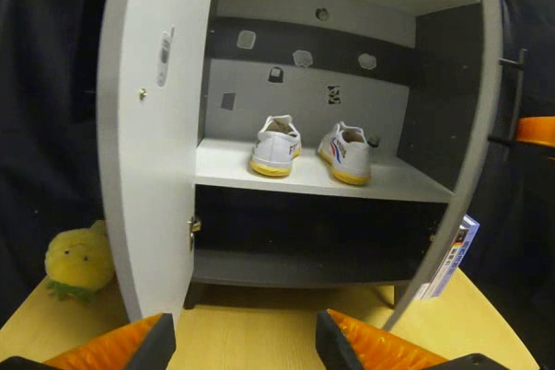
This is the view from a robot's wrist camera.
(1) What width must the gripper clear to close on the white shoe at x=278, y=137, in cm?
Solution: I'd put it at 7.1 centimeters.
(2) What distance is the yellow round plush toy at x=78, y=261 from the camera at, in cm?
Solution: I'd estimate 49.7 centimeters.
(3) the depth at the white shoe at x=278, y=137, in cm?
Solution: Approximately 43.6 centimeters.
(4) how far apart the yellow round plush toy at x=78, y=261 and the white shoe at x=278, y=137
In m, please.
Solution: About 0.460 meters apart.
